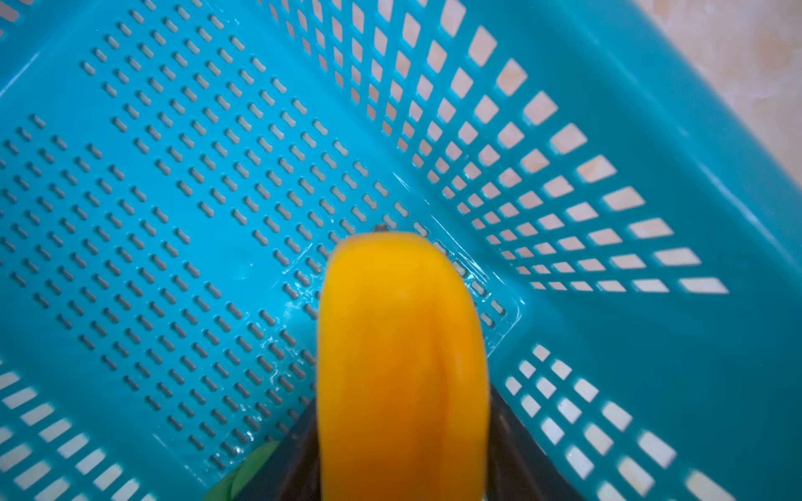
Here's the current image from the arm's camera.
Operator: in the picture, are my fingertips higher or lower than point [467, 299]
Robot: Lower.
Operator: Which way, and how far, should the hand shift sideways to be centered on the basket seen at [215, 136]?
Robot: 9.9 centimeters to the left.
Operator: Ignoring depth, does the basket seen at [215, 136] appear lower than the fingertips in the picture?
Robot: No.
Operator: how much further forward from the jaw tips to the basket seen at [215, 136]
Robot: About 9.6 centimeters.
